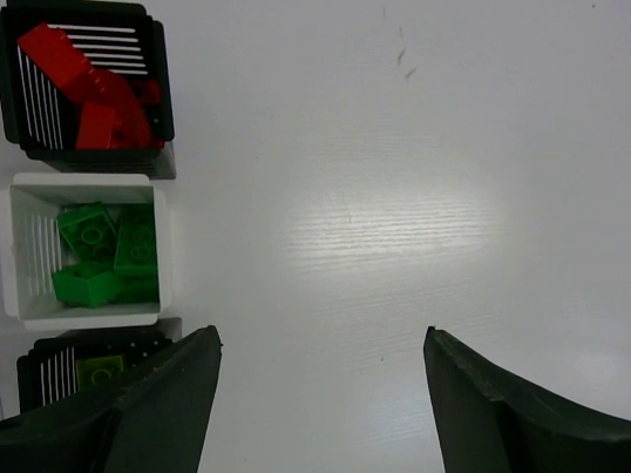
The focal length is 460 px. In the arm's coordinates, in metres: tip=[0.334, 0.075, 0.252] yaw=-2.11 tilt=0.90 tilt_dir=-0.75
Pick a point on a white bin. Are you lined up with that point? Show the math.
White bin: pixel (33, 249)
Where the gripper would land if lowered vertically: (259, 306)
Gap right in the image ~ -0.141 m
Gap up in the image ~ 0.040 m
Image right, in the arm's axes = (cos(yaw), sin(yaw)) = (cos(-2.11), sin(-2.11)) = (-0.513, -0.858)
Image up, in the arm's axes = (-sin(yaw), cos(yaw)) = (0.858, -0.513)
Move = gap right * image right + gap up * image up = -0.141 * (-0.513, -0.858) + 0.040 * (0.858, -0.513) = (0.107, 0.100) m
Goal = tip + move = (0.334, 0.075) + (0.107, 0.100) = (0.441, 0.175) m
Distance to move = sqrt(0.107**2 + 0.100**2) = 0.146 m
Lined up (within 0.02 m)? 0.146 >= 0.02, so no
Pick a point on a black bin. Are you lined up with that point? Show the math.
Black bin: pixel (108, 29)
Where the gripper would land if lowered vertically: (259, 306)
Gap right in the image ~ -0.093 m
Gap up in the image ~ 0.168 m
Image right, in the arm's axes = (cos(yaw), sin(yaw)) = (cos(-2.11), sin(-2.11)) = (-0.513, -0.858)
Image up, in the arm's axes = (-sin(yaw), cos(yaw)) = (0.858, -0.513)
Move = gap right * image right + gap up * image up = -0.093 * (-0.513, -0.858) + 0.168 * (0.858, -0.513) = (0.192, -0.006) m
Goal = tip + move = (0.334, 0.075) + (0.192, -0.006) = (0.526, 0.069) m
Distance to move = sqrt(0.192**2 + (-0.006)**2) = 0.192 m
Lined up (within 0.02 m)? 0.192 >= 0.02, so no
